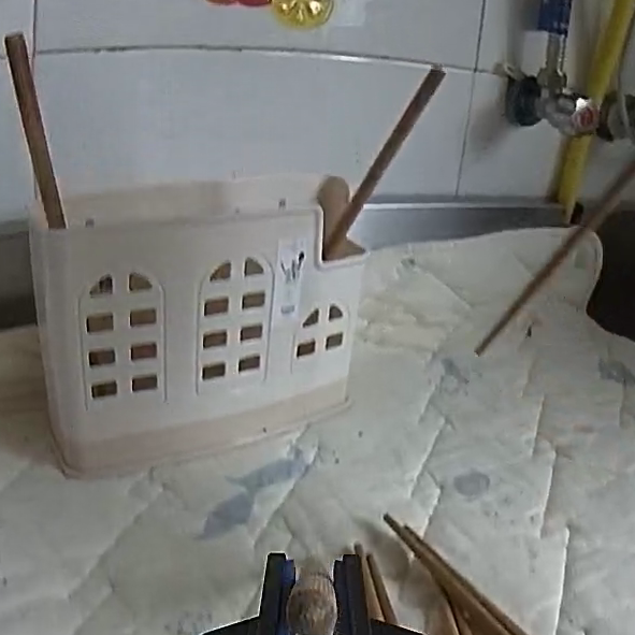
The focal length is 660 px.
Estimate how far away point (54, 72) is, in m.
0.343
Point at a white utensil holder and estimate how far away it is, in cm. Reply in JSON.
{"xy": [193, 315], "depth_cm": 33.6}
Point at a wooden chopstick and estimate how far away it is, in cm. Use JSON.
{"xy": [15, 39], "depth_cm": 20.4}
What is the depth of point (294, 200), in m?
0.405
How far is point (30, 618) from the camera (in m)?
0.265
